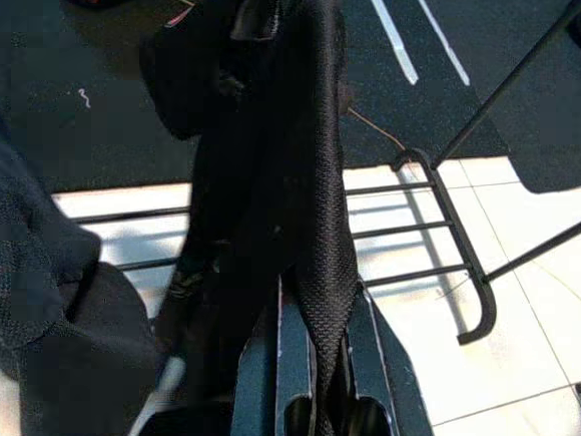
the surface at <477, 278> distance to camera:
808 millimetres
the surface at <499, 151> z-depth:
1109 millimetres
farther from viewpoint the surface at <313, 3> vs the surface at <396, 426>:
The surface at <313, 3>
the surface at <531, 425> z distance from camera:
834 millimetres
